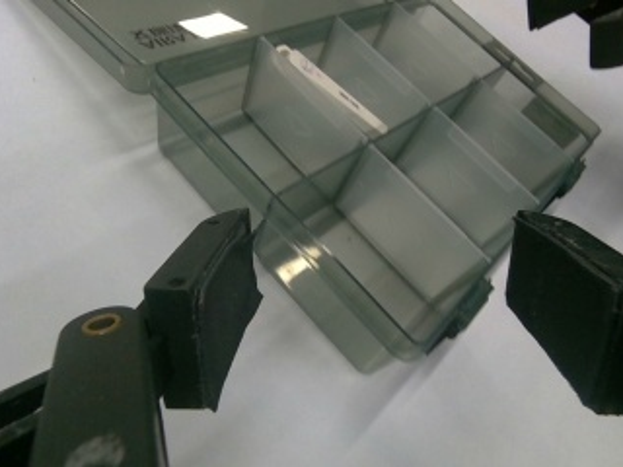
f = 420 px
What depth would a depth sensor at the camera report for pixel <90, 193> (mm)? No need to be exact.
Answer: 163
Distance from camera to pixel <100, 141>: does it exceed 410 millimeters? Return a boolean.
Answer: false
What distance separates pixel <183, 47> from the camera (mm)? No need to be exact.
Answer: 188
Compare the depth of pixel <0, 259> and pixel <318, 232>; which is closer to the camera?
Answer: pixel <0, 259>
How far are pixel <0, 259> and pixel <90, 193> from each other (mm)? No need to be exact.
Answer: 36
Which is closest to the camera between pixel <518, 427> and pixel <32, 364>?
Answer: pixel <32, 364>
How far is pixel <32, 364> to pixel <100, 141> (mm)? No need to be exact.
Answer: 89
